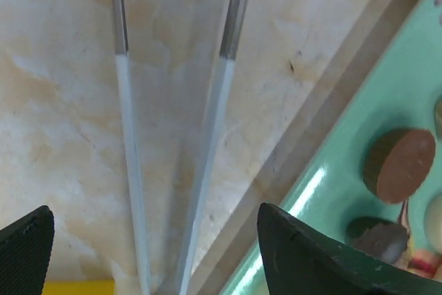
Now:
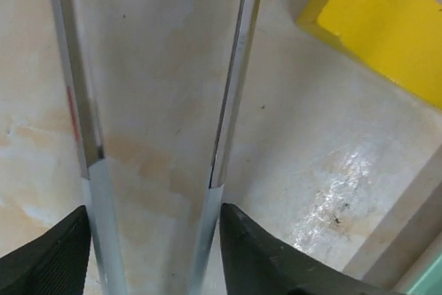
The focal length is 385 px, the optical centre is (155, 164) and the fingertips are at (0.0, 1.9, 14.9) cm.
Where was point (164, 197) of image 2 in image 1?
[148, 45]
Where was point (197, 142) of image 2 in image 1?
out of view
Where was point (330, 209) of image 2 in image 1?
[287, 56]
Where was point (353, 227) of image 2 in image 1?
[304, 74]
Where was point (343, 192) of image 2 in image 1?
[296, 41]
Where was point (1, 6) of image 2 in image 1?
out of view
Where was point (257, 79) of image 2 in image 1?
out of view
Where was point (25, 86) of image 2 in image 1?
out of view
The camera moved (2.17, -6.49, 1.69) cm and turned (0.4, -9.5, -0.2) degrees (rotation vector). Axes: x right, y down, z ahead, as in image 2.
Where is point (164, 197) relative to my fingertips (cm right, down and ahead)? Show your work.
Match in image 1: (148, 45)
Lens distortion: small
Corrected for the turn = (148, 45) rotated by (-0.4, 9.5, 0.2) degrees = (213, 47)
Shift in y = 47 - 197 = -150 px
Pixels from centre = 47 - 164 = -117 px
Depth = (focal length × move down - pixels from centre × move ahead) / shift = (385 × (-6.49) - (-117) × 1.69) / (-150) = (-2498.65 - (-197.73)) / (-150) = -2300.92 / (-150) = 15.3 cm
Right of the camera = (x - centre x) × depth / focal length = (164 - 155) × 15.3 / 385 = 0.4 cm
Down from the camera = (y - centre y) × depth / focal length = (197 - 164) × 15.3 / 385 = 1.3 cm
Offset = (right, down, depth) - fingertips = (0.4, 1.3, 15.3) - (0.0, 1.9, 14.9) = (0.4, -0.6, 0.4) cm
Between the fingers? maybe
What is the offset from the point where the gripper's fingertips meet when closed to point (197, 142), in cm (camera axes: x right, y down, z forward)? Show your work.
Match in image 1: out of view, so can't triangulate
Depth by eye ≈ 14.5 cm
Right of the camera = (x - centre x) × depth / focal length = (197 - 155) × 14.5 / 385 = 1.6 cm
Down from the camera = (y - centre y) × depth / focal length = (142 - 164) × 14.5 / 385 = -0.8 cm
Offset = (right, down, depth) - fingertips = (1.6, -0.8, 14.5) - (0.0, 1.9, 14.9) = (1.6, -2.7, -0.4) cm
Between the fingers? no
